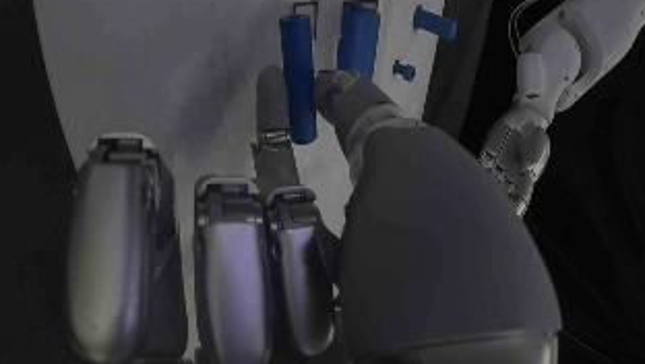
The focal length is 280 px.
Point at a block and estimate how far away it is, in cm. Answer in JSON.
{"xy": [358, 36], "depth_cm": 17.1}
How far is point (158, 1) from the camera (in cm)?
9.8
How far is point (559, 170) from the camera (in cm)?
76.9
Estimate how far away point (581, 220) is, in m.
0.719
